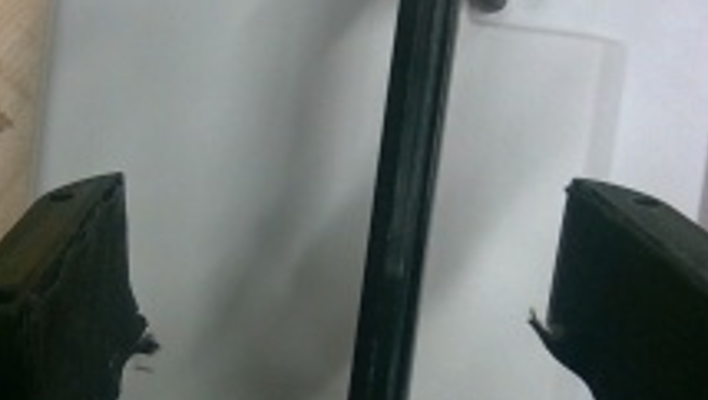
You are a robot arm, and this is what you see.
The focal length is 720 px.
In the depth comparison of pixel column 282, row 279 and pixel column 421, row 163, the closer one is pixel column 421, row 163.
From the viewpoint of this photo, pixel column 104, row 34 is 145 mm away.
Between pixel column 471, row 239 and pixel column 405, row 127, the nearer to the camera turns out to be pixel column 405, row 127.
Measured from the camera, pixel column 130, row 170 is 147 mm away.
